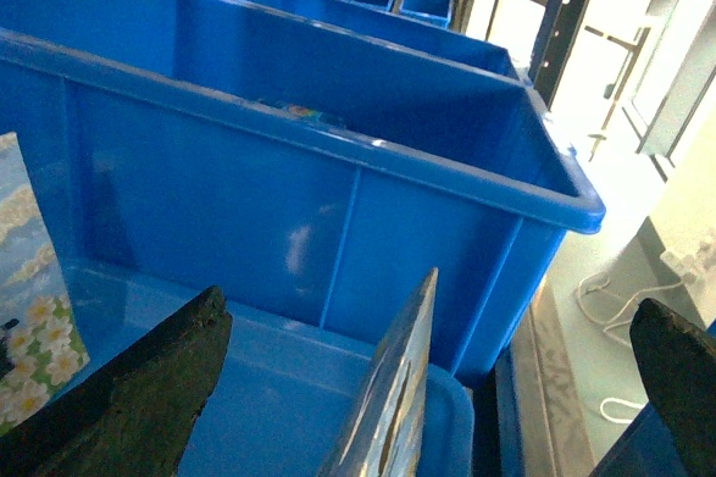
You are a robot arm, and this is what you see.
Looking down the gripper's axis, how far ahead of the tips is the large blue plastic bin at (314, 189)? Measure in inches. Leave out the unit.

6.8

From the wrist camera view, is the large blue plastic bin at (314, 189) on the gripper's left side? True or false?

true

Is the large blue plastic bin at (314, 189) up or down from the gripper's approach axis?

down

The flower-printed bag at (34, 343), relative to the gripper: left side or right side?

left

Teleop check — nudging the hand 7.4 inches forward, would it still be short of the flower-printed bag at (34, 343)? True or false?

false

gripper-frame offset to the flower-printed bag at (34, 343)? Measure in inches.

left: 8.3; down: 5.5; forward: 4.5

